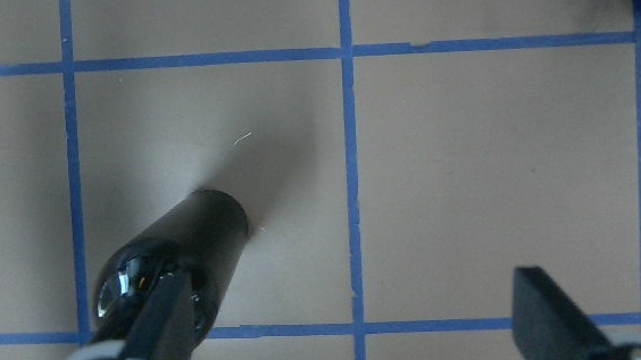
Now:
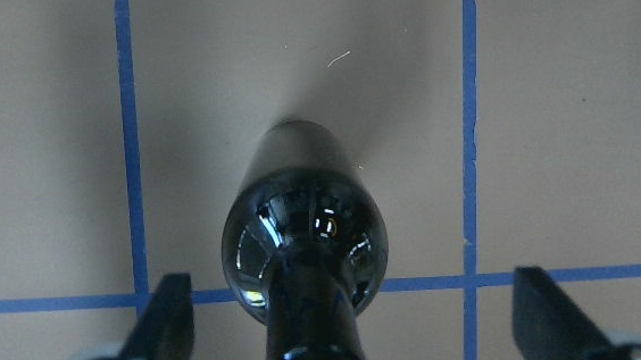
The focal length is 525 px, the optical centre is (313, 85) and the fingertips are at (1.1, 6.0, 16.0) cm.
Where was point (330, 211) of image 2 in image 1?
[170, 274]
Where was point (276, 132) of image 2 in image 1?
[186, 199]
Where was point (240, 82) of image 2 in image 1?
[163, 158]
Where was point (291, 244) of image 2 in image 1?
[132, 294]
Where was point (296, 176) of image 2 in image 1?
[157, 244]
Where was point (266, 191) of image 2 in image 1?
[131, 252]
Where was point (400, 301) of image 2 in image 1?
[297, 345]
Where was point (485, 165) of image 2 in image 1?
[368, 228]
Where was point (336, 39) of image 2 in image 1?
[240, 122]
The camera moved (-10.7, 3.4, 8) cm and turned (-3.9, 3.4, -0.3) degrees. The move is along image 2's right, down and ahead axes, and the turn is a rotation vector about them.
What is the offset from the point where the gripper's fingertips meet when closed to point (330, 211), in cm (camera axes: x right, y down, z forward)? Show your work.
Same point in image 1: (170, 274)
Lens distortion: small
Without the rotation = (170, 274) rotated by (3.9, -3.4, 0.3) degrees = (139, 237)
Shift in x = 139 - 330 = -191 px
Pixels from centre = 139 - 313 = -174 px
Depth = (focal length × move right - pixels from centre × move ahead) / shift = (525 × (-10.7) - (-174) × 8) / (-191) = (-5617.5 - (-1392)) / (-191) = -4225.5 / (-191) = 22.1 cm
Right of the camera = (x - centre x) × depth / focal length = (330 - 313) × 22.1 / 525 = 0.7 cm
Down from the camera = (y - centre y) × depth / focal length = (211 - 85) × 22.1 / 525 = 5.3 cm
From the fingertips = (right, down, depth) - fingertips = (0.7, 5.3, 22.1) - (1.1, 6.0, 16.0) = (-0.4, -0.7, 6.1) cm
Between the fingers? no
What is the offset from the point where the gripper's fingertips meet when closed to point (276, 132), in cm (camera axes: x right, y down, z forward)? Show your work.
Same point in image 1: (186, 199)
Lens distortion: small
Without the rotation = (186, 199) rotated by (3.9, -3.4, 0.3) degrees = (154, 163)
Shift in x = 154 - 276 = -122 px
Pixels from centre = 154 - 313 = -159 px
Depth = (focal length × move right - pixels from centre × move ahead) / shift = (525 × (-10.7) - (-159) × 8) / (-122) = (-5617.5 - (-1272)) / (-122) = -4345.5 / (-122) = 35.6 cm
Right of the camera = (x - centre x) × depth / focal length = (276 - 313) × 35.6 / 525 = -2.5 cm
Down from the camera = (y - centre y) × depth / focal length = (132 - 85) × 35.6 / 525 = 3.2 cm
From the fingertips = (right, down, depth) - fingertips = (-2.5, 3.2, 35.6) - (1.1, 6.0, 16.0) = (-3.6, -2.8, 19.6) cm
Between the fingers? no
